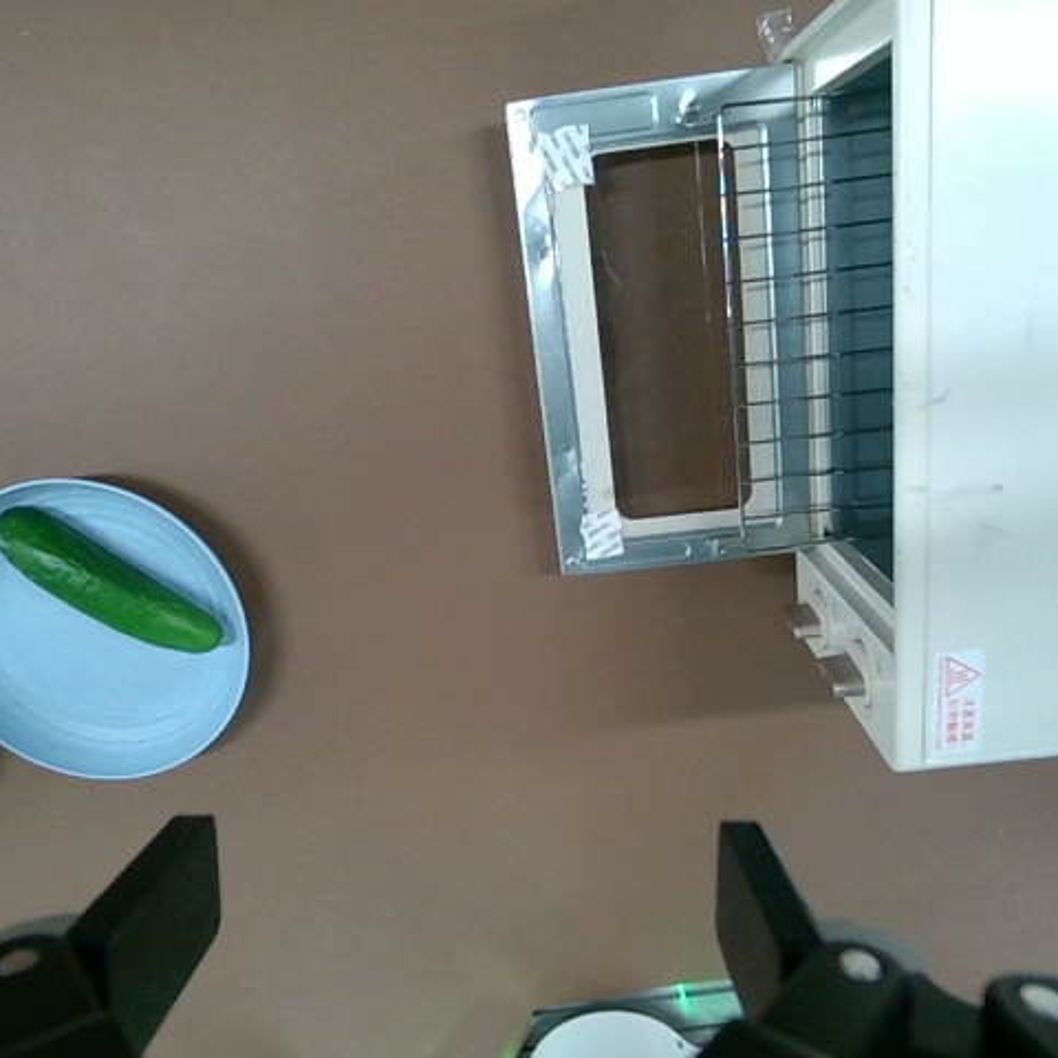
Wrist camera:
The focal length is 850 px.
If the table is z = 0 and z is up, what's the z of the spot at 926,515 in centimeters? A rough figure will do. It's 21 centimetres up.
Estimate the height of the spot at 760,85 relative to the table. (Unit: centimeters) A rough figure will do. Its height is 4 centimetres.
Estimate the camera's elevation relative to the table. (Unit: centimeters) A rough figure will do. The camera is at 56 centimetres.
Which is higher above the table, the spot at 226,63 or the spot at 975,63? The spot at 975,63 is higher.
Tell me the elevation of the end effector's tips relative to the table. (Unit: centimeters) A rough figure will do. I'd estimate 43 centimetres.
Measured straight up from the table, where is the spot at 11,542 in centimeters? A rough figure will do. Its height is 4 centimetres.
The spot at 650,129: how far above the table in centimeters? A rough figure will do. It's 4 centimetres up.
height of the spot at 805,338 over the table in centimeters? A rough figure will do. It's 4 centimetres up.
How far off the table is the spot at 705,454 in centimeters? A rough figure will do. Its height is 0 centimetres.
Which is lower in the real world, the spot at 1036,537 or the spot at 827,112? It's the spot at 827,112.
